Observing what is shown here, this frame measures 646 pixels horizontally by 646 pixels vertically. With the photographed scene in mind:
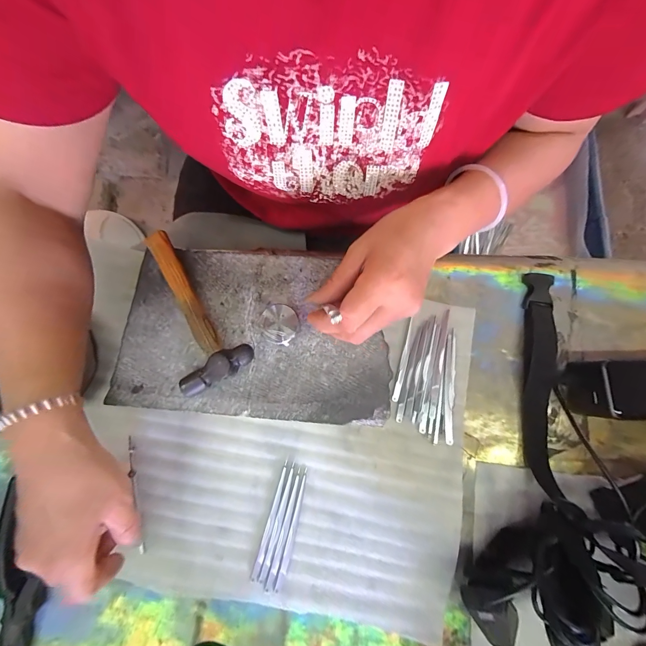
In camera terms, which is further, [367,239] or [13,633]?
[13,633]

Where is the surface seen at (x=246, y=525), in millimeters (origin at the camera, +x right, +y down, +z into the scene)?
(-74, 196, 294)

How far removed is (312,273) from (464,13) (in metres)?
0.193

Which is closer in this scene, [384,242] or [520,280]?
[384,242]

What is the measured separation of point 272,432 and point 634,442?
0.372 meters

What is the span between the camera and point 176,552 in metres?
0.292

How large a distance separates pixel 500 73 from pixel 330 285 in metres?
0.178

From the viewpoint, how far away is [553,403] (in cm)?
31.2

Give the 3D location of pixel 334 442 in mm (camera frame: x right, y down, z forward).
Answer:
(12, 121, 307)

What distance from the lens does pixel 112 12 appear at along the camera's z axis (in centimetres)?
16.9

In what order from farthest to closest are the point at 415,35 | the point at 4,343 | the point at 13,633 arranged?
the point at 13,633
the point at 4,343
the point at 415,35

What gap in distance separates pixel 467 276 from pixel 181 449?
35.8cm

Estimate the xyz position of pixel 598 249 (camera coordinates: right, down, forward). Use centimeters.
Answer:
(51.9, -13.8, 57.0)

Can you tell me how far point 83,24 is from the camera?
17.2 cm

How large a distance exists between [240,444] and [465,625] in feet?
0.871

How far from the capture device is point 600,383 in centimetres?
27.6

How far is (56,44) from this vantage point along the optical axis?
179 mm

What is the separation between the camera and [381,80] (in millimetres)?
198

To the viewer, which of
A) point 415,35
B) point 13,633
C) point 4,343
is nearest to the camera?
point 415,35

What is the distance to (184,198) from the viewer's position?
0.498 m

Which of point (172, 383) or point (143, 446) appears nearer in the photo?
point (172, 383)

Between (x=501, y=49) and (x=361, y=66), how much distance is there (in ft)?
0.280

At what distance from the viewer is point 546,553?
232 mm
